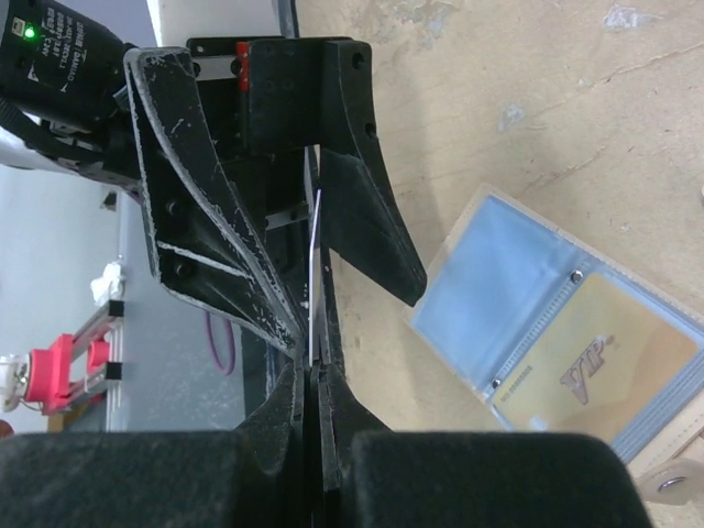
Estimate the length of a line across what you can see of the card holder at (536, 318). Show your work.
Actual size ≈ 15.1 cm
Edges: (431, 266), (674, 416)
Size in pixels = √((674 − 431)² + (416 − 266)²) = 286 px
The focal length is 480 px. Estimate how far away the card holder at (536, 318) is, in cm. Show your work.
Distance = focal length × actual size / size in pixels = 480 × 15.1 / 286 = 25.3 cm
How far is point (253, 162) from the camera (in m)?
0.226
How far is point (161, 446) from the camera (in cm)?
3.4
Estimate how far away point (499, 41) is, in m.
0.299
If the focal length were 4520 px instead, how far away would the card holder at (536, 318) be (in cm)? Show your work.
Distance = focal length × actual size / size in pixels = 4520 × 15.1 / 286 = 238.6 cm
